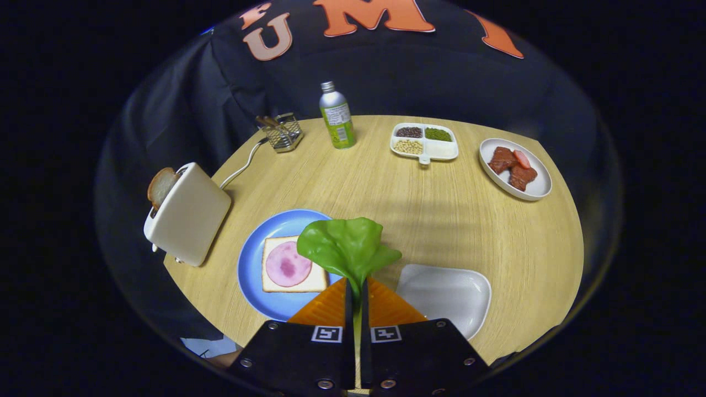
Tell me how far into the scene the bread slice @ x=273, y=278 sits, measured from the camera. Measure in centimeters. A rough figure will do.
Roughly 22 centimeters from the viewpoint.

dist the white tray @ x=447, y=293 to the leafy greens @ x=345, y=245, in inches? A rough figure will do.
Close to 6 inches.

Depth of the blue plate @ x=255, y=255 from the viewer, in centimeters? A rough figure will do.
27 centimeters.

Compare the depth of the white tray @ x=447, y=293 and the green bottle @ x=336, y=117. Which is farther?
That's the green bottle.

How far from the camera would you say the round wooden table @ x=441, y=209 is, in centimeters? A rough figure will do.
Maybe 28 centimeters.

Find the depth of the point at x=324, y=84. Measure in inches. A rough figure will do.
Estimated at 12 inches.

